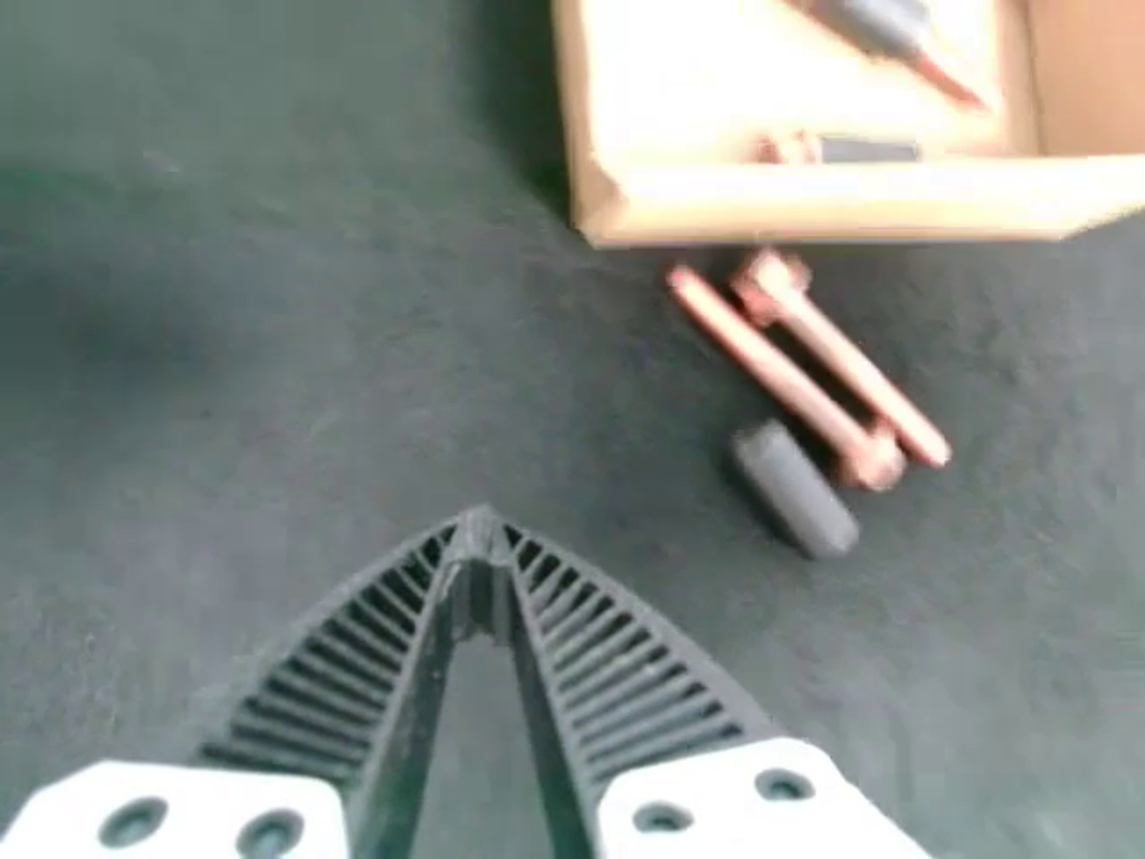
- Would you mind estimating how wide the loose sleeve at (795,485) is in inches? Number only.
= 0.7
- Please report the distance between the lens and the loose sleeve at (795,485). Answer in inches. Number only.
= 8.1
- real length of the loose sleeve at (795,485) in inches? Number only.
= 1.6
